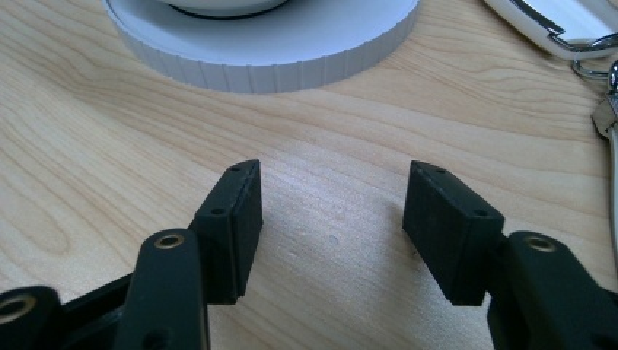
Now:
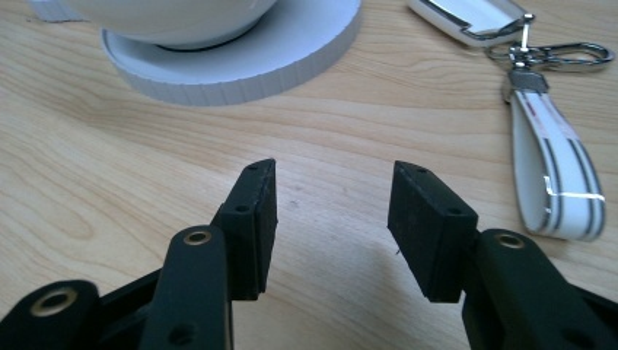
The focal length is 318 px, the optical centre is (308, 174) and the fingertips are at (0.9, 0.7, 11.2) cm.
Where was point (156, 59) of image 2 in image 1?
[169, 23]
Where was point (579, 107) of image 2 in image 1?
out of view
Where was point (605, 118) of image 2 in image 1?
out of view
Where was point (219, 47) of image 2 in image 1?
[250, 18]
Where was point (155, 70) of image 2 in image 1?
[166, 38]
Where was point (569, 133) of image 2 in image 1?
out of view
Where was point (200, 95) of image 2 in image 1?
[221, 77]
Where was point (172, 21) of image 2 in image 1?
out of view
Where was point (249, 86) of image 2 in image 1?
[285, 74]
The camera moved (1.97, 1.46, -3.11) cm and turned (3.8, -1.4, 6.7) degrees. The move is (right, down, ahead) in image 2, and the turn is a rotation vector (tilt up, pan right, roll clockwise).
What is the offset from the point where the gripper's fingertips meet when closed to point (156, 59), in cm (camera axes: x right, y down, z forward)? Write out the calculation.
In image 1: (169, 23)
Lens distortion: small
Corrected for the turn = (169, 23) rotated by (-3.8, 1.4, -6.7) degrees = (167, 65)
Disparity in x = 167 - 156 = 11 px
Pixels from centre = 167 - 308 = -141 px
Depth = (focal length · move right - pixels from centre · move ahead) / disparity = (318 · 1.97 - (-141) · (-3.11)) / 11 = (626.46 - 438.51) / 11 = 187.95 / 11 = 17.1 cm
Right of the camera = (x - centre x) · depth / focal length = (156 - 308) · 17.1 / 318 = -8.2 cm
Down from the camera = (y - centre y) · depth / focal length = (59 - 174) · 17.1 / 318 = -6.2 cm
From the fingertips = (right, down, depth) - fingertips = (-8.2, -6.2, 17.1) - (0.9, 0.7, 11.2) = (-9.1, -6.9, 5.9) cm
Between the fingers? no
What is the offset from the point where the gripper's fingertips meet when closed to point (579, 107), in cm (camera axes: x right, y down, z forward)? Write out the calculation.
In image 1: out of view, so can't triangulate
Depth ≈ 15.1 cm
Right of the camera = (x - centre x) · depth / focal length = (579 - 308) · 15.1 / 318 = 12.9 cm
Down from the camera = (y - centre y) · depth / focal length = (107 - 174) · 15.1 / 318 = -3.2 cm
From the fingertips = (right, down, depth) - fingertips = (12.9, -3.2, 15.1) - (0.9, 0.7, 11.2) = (12.0, -3.9, 3.9) cm
Between the fingers? no
